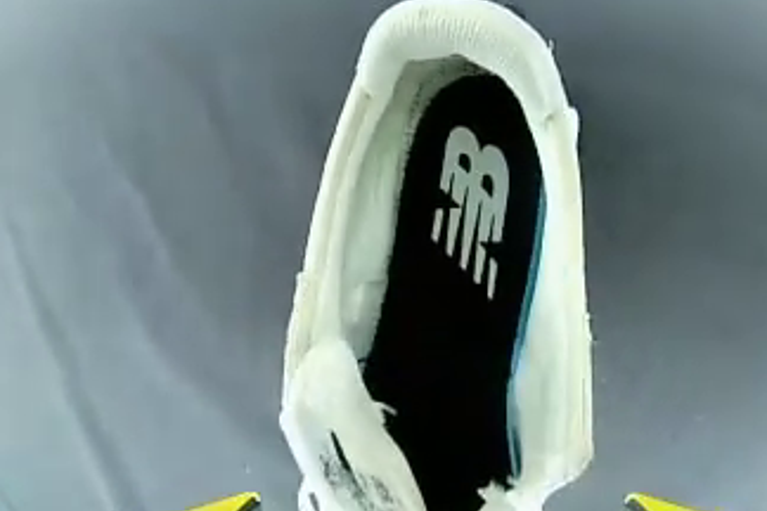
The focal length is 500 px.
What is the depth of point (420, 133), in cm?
17.3
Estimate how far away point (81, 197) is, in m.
0.228
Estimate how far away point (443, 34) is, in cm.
11.3
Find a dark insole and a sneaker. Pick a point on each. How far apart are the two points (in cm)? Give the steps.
Dark insole: pixel (474, 185), depth: about 17.4 cm
Sneaker: pixel (446, 351), depth: about 18.8 cm
Difference across the image: about 6.1 cm
Depth difference = 18.8 - 17.4 = 1.4 cm
Straight-line distance = sqrt(difference across the image^2 + depth difference^2) = sqrt(6.1^2 + 1.4^2) = 6.3 cm
